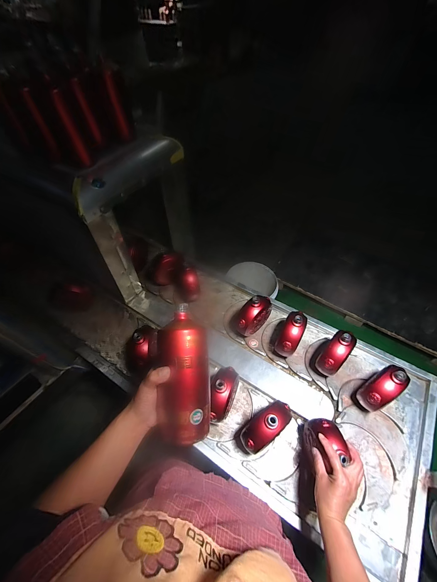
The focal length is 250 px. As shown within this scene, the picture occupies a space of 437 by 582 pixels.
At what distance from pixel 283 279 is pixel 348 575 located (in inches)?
58.78

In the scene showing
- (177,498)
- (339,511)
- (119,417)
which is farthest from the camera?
(339,511)

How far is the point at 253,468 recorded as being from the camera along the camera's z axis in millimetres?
619

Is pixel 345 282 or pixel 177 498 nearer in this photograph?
pixel 177 498

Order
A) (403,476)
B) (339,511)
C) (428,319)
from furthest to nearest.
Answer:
(428,319) → (403,476) → (339,511)

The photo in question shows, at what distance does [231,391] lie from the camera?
0.613 metres

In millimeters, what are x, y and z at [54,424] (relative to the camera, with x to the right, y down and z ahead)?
(-822, 666, 1237)

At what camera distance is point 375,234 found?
1602 millimetres

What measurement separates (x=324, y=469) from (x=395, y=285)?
141.9cm

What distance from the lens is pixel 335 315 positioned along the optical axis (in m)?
1.651

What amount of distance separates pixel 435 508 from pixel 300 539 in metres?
0.889

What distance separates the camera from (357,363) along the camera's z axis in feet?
2.552

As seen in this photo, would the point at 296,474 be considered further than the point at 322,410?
No

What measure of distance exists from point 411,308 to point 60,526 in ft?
6.025

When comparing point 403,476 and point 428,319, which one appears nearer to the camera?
point 403,476

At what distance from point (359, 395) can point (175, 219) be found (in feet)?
2.673

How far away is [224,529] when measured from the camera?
301mm

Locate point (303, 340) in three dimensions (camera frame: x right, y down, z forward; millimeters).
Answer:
(283, 164, 823)

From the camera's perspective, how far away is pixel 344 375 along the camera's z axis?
0.752 meters

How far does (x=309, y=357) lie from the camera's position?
2.587 ft

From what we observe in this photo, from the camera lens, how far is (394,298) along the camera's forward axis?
5.050 ft

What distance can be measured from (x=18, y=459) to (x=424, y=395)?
1640 mm

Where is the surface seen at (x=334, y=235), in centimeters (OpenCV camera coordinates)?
(80.0, -38.5, 170.4)
